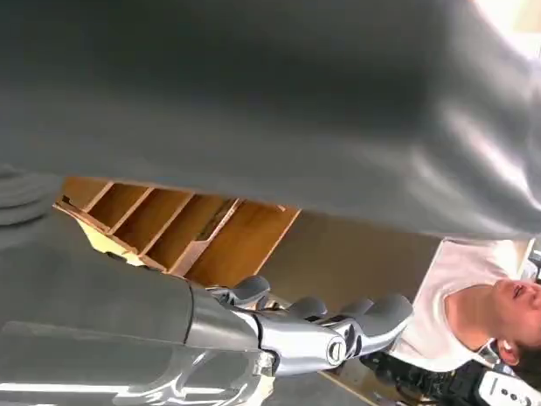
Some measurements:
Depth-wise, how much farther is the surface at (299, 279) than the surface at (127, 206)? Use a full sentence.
The depth offset of the surface at (299, 279) relative to the surface at (127, 206) is 203 mm.
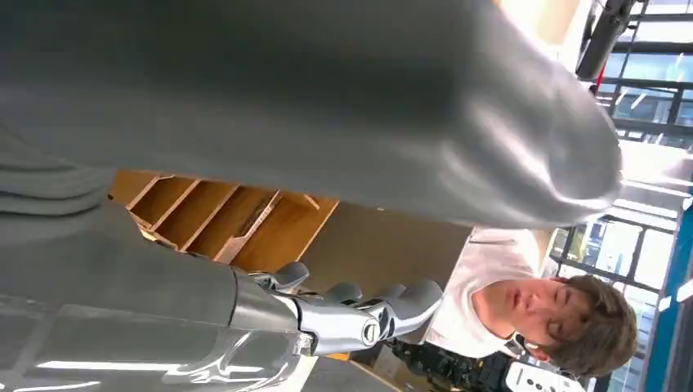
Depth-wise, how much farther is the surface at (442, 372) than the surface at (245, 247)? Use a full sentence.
The depth offset of the surface at (442, 372) relative to the surface at (245, 247) is 1553 mm.
